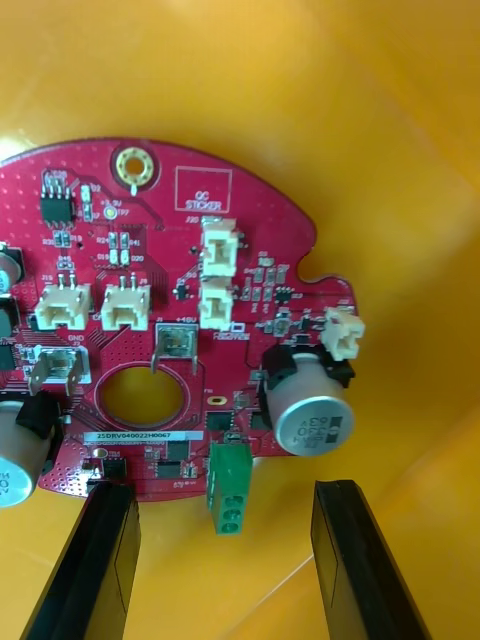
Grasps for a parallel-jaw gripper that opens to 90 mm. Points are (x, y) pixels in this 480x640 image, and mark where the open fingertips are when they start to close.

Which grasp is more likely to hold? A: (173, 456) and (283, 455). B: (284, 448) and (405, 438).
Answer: A

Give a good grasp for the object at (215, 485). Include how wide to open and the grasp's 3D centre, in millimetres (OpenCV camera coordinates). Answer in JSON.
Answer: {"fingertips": [[164, 475], [287, 471]], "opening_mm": 31, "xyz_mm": [-1, 41, 98]}

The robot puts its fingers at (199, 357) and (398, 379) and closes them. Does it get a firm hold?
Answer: Yes

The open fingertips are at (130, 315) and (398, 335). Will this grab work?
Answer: No

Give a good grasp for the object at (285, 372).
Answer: [[187, 365], [403, 386]]

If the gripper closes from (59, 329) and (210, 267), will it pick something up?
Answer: No

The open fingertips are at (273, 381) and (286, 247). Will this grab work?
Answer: No

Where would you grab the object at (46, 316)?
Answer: [[86, 227], [106, 361]]

